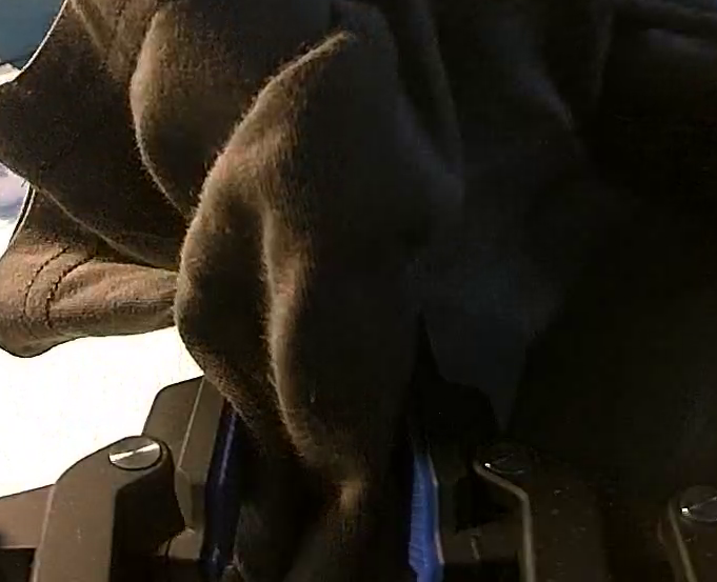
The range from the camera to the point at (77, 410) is 29 centimeters.
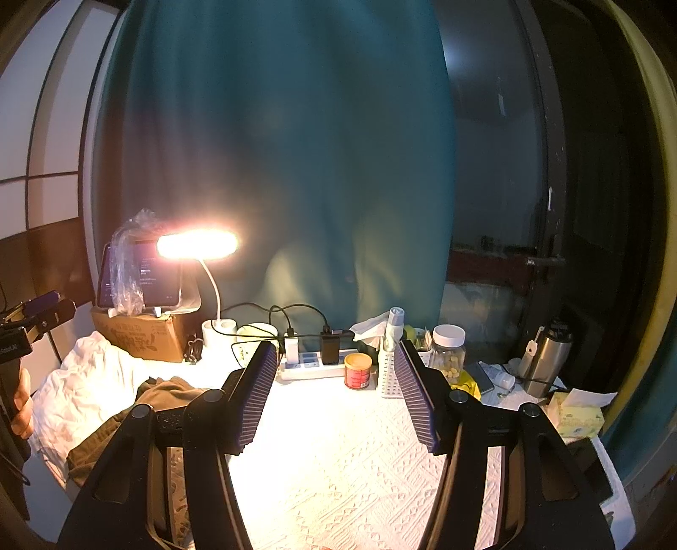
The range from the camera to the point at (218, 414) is 7 centimeters.
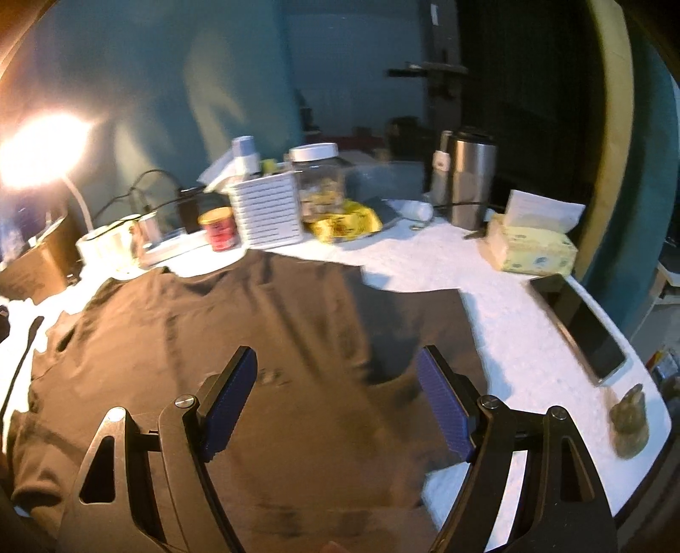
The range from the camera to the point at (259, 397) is 19 centimeters.
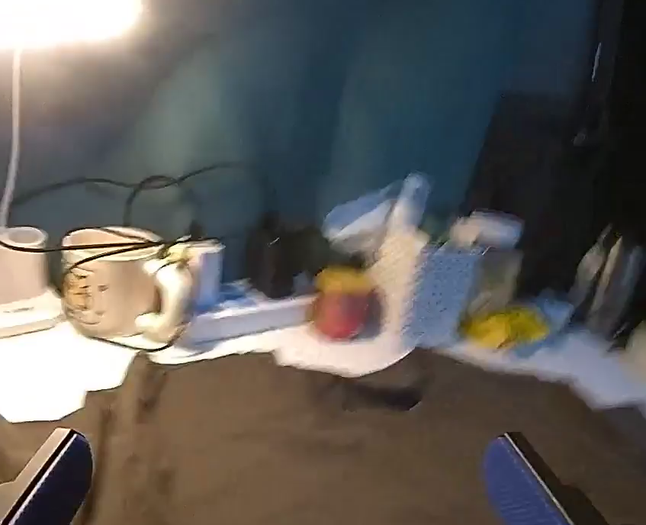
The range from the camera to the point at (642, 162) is 68 centimeters.
